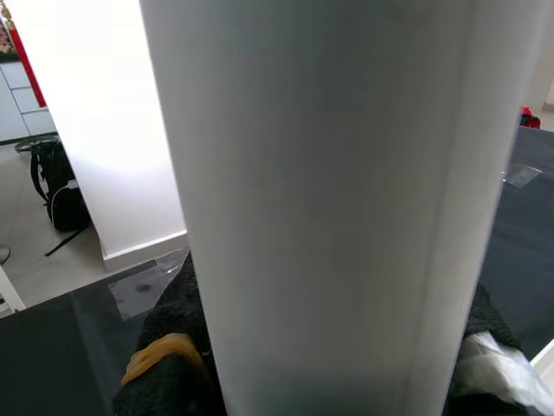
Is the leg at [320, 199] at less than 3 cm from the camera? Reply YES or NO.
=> NO
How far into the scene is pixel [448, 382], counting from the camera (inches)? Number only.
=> 2.6
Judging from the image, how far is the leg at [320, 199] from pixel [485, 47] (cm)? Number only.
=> 3.1
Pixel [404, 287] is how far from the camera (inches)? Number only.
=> 2.2
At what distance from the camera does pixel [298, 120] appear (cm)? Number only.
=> 5.0
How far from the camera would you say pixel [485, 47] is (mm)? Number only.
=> 48
